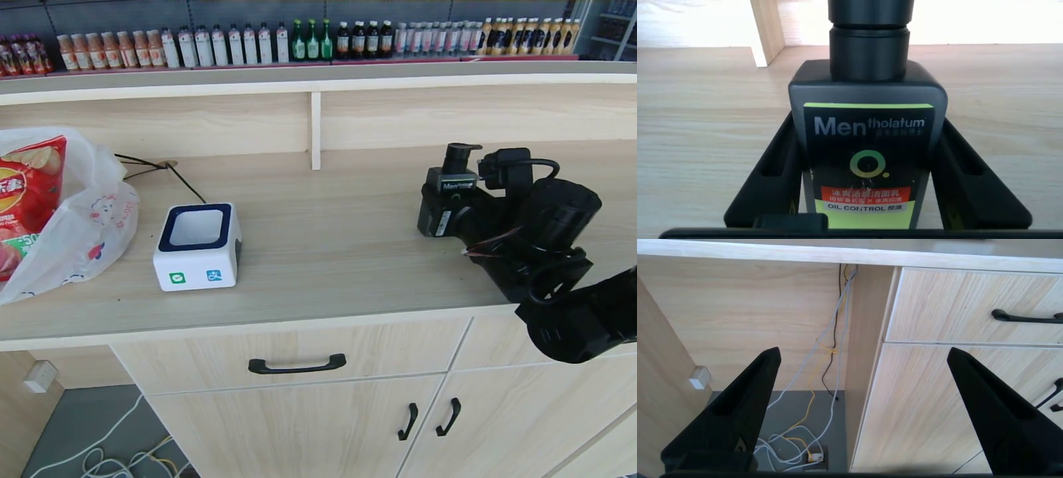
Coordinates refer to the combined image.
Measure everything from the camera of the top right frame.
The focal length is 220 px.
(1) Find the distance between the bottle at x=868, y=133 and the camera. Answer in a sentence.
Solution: Along the camera's viewing axis, the bottle at x=868, y=133 is 0.085 metres out.
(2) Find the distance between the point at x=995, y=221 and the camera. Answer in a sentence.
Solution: Along the camera's viewing axis, the point at x=995, y=221 is 0.063 metres out.
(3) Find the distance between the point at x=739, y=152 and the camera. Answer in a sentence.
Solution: Along the camera's viewing axis, the point at x=739, y=152 is 0.191 metres out.
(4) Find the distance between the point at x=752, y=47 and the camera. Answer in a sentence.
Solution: Along the camera's viewing axis, the point at x=752, y=47 is 0.346 metres out.
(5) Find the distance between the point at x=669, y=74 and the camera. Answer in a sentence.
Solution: Along the camera's viewing axis, the point at x=669, y=74 is 0.330 metres out.
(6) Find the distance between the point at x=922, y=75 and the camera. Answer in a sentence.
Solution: Along the camera's viewing axis, the point at x=922, y=75 is 0.087 metres out.
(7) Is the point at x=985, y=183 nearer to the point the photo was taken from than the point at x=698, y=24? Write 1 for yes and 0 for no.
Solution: 1
